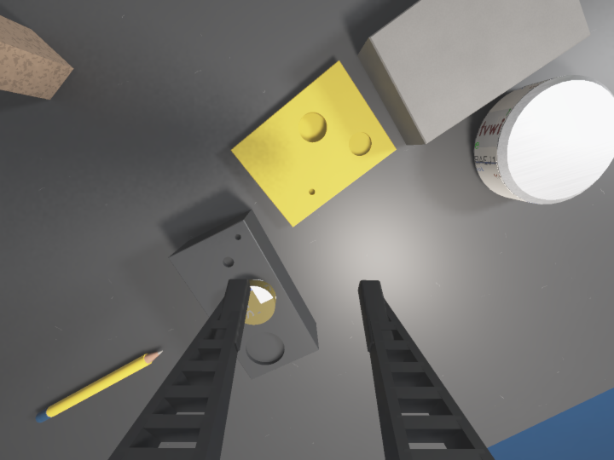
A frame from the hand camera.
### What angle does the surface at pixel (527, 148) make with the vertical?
Around 90 deg.

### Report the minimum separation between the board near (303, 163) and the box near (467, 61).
Around 1.0 centimeters.

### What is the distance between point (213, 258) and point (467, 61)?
Around 20.9 centimeters.

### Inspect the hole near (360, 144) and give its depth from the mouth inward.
Around 0.3 centimeters.

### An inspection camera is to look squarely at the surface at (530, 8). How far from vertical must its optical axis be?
Around 0 deg.

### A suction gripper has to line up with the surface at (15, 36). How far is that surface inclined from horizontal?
Around 90 deg.

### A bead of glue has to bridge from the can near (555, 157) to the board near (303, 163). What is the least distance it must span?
Around 6.2 centimeters.

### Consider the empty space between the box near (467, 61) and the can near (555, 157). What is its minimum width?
Around 1.0 centimeters.

